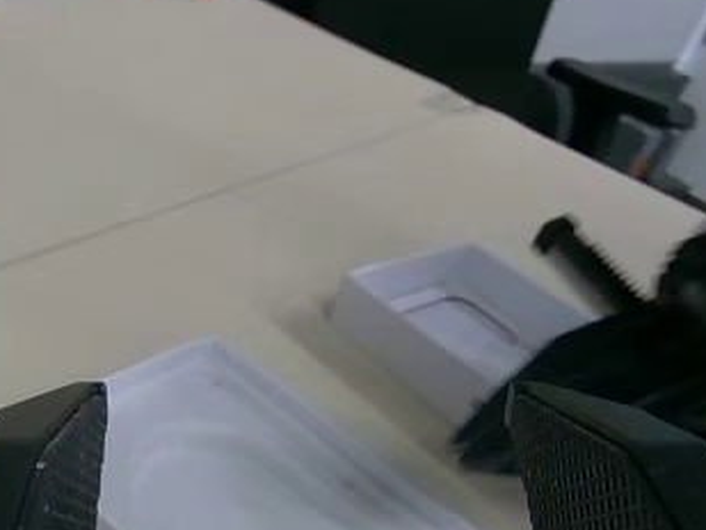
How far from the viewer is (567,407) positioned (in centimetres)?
9.6

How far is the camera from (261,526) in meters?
0.261

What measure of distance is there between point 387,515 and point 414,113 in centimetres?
43.3

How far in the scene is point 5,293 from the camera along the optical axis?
0.315 meters

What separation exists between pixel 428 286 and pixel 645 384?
0.595 feet

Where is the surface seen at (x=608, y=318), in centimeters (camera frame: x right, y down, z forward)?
(7.1, 1.6, 26.5)

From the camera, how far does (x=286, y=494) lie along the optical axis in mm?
277

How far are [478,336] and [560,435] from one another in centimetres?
31.2

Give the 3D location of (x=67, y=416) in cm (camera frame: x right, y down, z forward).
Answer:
(-2.7, 1.5, 8.3)

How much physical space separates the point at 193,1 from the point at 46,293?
476 millimetres

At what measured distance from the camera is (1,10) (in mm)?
580

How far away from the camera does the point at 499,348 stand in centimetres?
40.2

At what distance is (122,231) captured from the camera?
0.380 m

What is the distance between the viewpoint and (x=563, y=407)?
0.096 meters

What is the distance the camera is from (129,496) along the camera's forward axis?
0.828 ft

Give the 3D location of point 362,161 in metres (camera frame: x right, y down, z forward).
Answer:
(0.004, -0.060, 0.542)

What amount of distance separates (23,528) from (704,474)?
0.056 metres
